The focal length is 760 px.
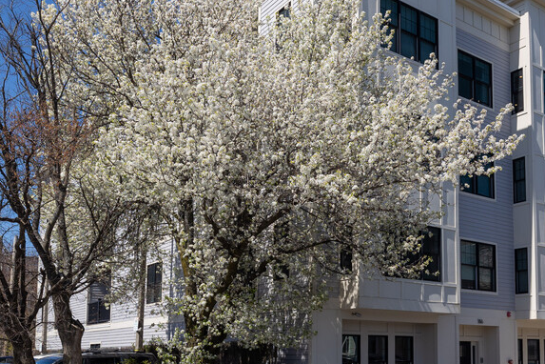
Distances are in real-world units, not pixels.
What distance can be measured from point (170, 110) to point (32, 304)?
7.01m

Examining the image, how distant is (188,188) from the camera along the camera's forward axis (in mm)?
13300

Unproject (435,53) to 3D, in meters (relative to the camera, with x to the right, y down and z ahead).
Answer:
(4.73, -3.73, 21.65)

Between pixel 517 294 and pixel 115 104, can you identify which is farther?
pixel 517 294

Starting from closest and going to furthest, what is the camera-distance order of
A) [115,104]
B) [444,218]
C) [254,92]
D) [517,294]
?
1. [254,92]
2. [115,104]
3. [444,218]
4. [517,294]

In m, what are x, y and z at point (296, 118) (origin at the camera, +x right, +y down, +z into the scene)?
(0.43, -1.15, 13.75)

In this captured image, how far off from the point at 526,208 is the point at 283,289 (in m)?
12.3

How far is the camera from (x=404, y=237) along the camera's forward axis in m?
17.2

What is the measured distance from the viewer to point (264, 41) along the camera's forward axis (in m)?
15.7

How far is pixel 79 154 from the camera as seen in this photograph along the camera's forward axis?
15.8m

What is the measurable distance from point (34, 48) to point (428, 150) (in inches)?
325

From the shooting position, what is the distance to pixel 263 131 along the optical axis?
1391 centimetres

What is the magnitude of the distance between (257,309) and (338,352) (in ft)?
15.1

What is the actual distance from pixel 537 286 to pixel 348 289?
29.1 ft

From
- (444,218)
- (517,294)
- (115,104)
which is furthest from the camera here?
(517,294)

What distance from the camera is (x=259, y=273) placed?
15.8 m

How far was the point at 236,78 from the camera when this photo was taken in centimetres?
1403

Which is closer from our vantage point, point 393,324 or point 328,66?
point 328,66

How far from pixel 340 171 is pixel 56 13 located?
821 cm

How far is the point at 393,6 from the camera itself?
2090 cm

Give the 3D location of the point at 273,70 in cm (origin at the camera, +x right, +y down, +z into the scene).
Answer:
(2, -213, 1440)

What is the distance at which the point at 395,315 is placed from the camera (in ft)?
66.8

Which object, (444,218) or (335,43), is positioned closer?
(335,43)
